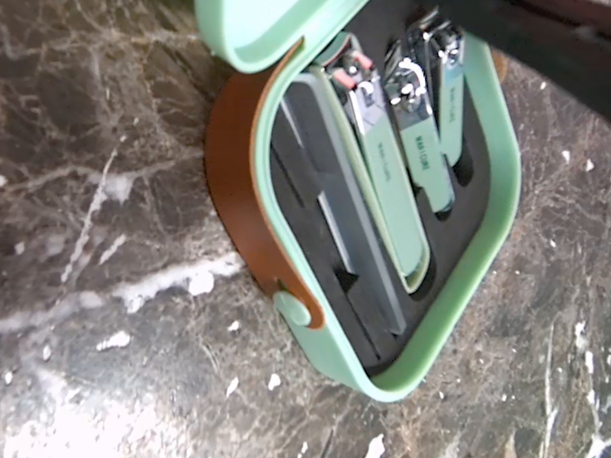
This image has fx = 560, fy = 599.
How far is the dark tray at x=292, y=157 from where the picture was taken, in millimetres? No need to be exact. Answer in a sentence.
The depth is 146 millimeters.
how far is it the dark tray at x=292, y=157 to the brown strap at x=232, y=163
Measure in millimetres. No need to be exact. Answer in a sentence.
My estimate is 18 millimeters.
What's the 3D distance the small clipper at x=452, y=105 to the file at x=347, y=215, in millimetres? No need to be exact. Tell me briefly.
Looks like 59 millimeters.
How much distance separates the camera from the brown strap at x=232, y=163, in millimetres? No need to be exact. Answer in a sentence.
I'd say 134 millimeters.
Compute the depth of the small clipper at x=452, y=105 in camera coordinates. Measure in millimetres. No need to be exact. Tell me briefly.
190 millimeters from the camera.
